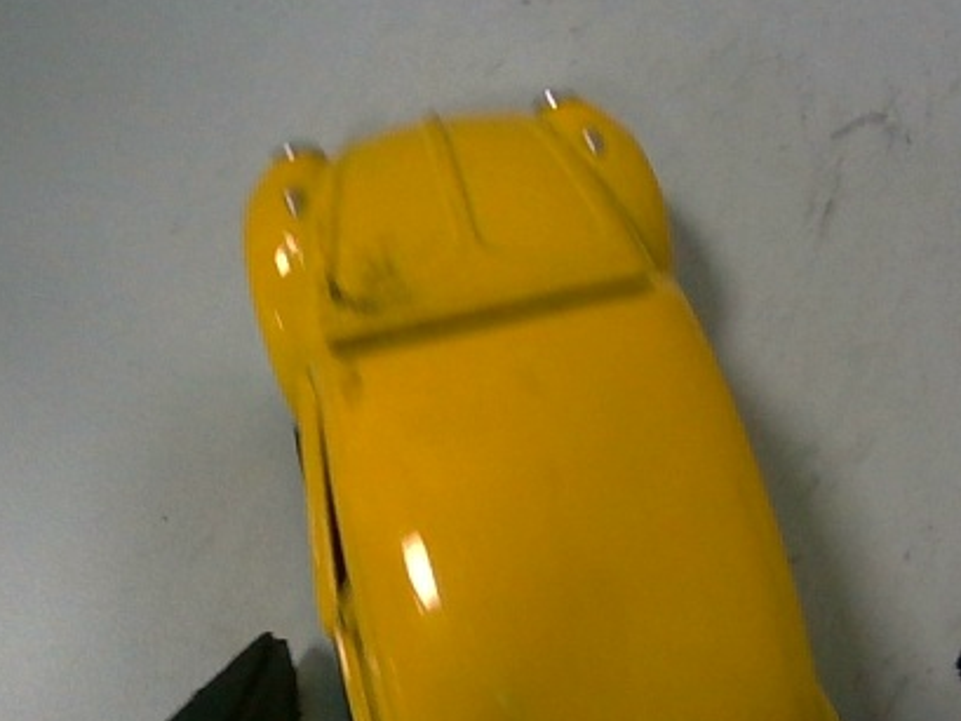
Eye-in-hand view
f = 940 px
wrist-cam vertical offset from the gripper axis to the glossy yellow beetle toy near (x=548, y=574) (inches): 0.8 up
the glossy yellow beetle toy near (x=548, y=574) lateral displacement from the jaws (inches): 0.2 left
